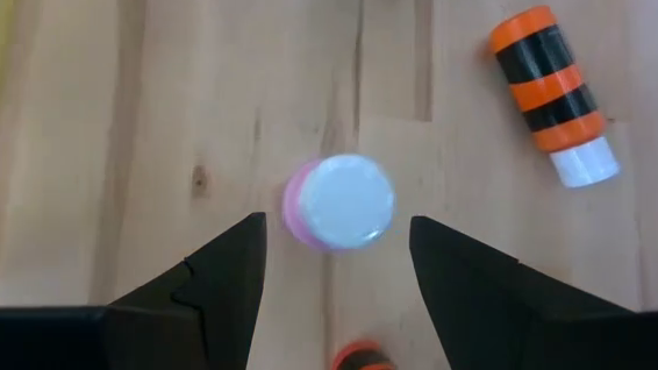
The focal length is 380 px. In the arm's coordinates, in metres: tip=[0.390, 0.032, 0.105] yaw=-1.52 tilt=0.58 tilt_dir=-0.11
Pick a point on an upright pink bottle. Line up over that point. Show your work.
Upright pink bottle: pixel (337, 200)
Going straight down, the gripper lands at: (340, 229)
Gap right in the picture ≈ -0.003 m
Gap up in the picture ≈ 0.007 m
Picture right, in the arm's axes = (cos(yaw), sin(yaw)) = (cos(-1.52), sin(-1.52)) = (0.051, -0.999)
Picture up, in the arm's axes = (-sin(yaw), cos(yaw)) = (0.999, 0.051)
Move = gap right · picture right + gap up · picture up = -0.003 · (0.051, -0.999) + 0.007 · (0.999, 0.051) = (0.007, 0.003) m
Goal = tip + move = (0.390, 0.032) + (0.007, 0.003) = (0.397, 0.035) m
Length of the move = √(0.007² + 0.003²) = 0.008 m
Lined up before the move (within 0.02 m)? 0.008 < 0.02, so yes
